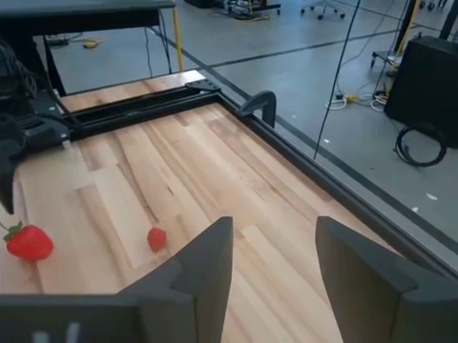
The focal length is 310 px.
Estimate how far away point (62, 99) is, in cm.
64.8
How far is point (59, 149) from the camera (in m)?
0.528
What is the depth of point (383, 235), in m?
0.416
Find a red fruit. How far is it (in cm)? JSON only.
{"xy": [30, 247], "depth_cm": 35.2}
